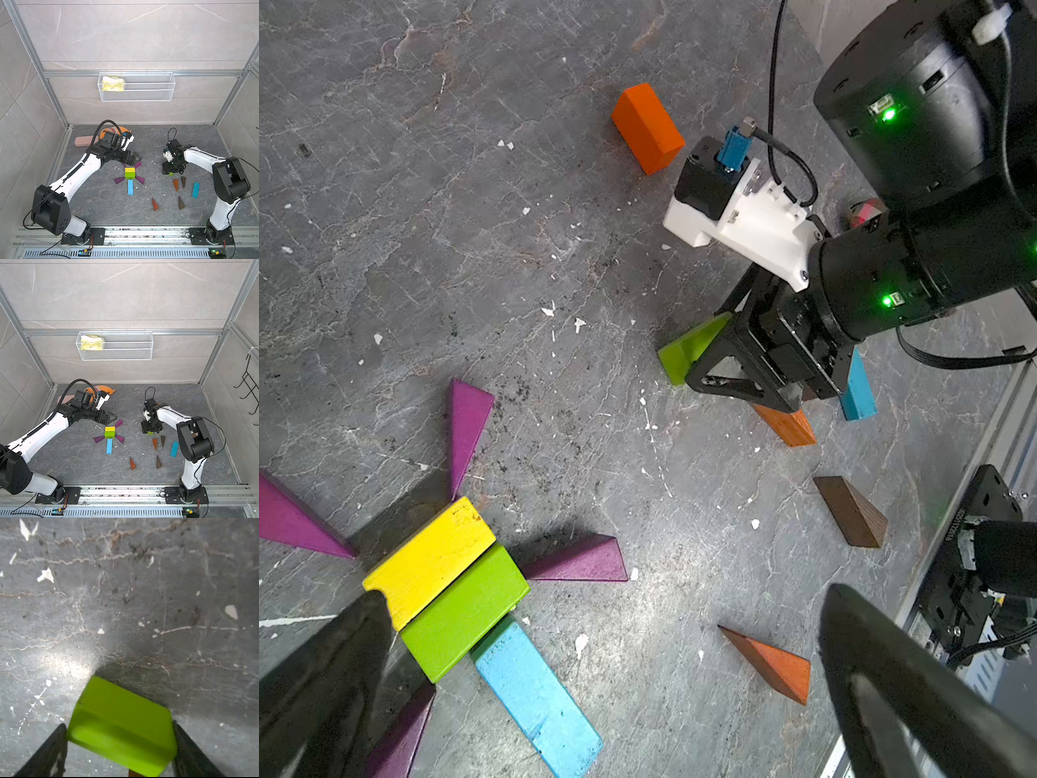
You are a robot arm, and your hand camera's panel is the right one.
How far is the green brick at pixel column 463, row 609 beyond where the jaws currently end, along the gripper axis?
3.3 inches

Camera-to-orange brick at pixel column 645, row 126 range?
14.0 inches

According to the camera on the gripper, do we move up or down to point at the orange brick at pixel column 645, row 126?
up

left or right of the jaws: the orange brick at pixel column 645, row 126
right

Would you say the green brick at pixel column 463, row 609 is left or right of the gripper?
left

